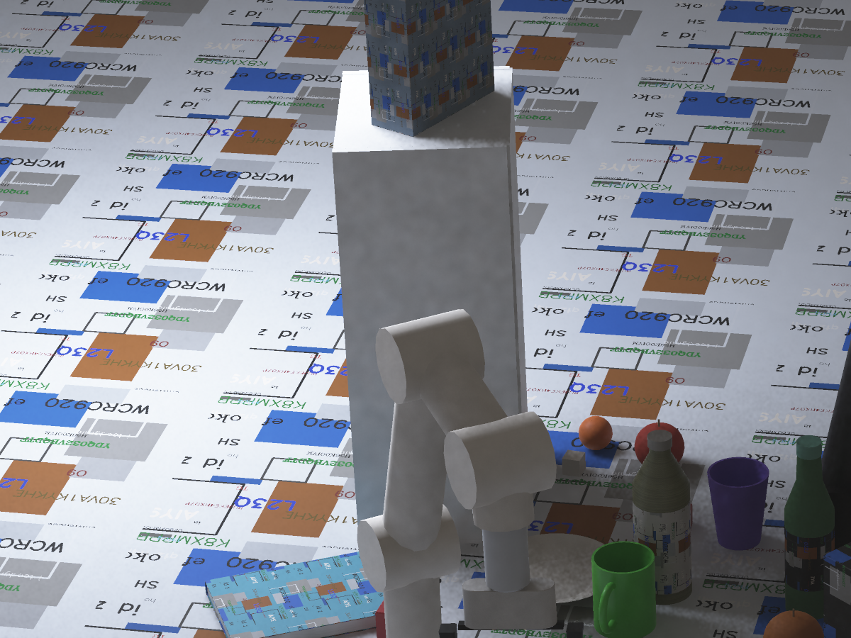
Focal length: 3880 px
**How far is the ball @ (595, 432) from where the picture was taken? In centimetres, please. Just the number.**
505

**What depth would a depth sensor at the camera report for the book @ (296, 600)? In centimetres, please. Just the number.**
475

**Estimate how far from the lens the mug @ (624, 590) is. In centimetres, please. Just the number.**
463

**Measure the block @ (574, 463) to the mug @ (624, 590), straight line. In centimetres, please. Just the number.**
41

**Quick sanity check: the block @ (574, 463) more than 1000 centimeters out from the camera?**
No

